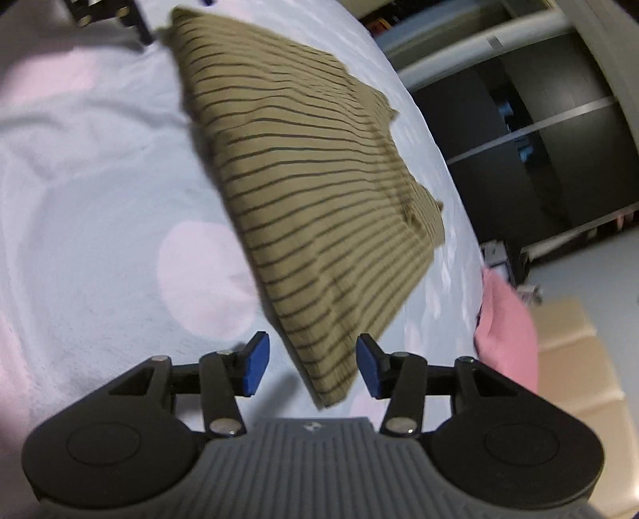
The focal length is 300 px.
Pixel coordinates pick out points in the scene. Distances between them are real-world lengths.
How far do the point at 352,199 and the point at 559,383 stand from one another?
42.65 inches

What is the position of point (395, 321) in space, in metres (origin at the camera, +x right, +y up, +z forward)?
(0.081, -0.056, 0.309)

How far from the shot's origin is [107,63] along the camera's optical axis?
11.8 centimetres

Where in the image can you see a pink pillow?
(507, 323)

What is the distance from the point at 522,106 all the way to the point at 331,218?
2247 millimetres

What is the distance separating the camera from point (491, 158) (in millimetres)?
1767

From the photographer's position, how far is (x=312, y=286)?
184 millimetres

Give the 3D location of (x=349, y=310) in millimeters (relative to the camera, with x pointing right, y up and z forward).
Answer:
(21, -28, 203)

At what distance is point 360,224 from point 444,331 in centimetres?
30.5

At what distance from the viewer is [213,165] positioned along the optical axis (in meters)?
0.17

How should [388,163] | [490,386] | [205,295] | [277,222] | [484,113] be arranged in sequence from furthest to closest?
1. [484,113]
2. [388,163]
3. [277,222]
4. [205,295]
5. [490,386]

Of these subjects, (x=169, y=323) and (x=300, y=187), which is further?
(x=300, y=187)

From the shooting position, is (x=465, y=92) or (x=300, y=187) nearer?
(x=300, y=187)

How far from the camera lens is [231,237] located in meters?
0.17

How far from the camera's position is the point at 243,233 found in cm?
17.8

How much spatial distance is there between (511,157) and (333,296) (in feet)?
7.10

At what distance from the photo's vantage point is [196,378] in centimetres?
8.5

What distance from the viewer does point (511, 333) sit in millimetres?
737
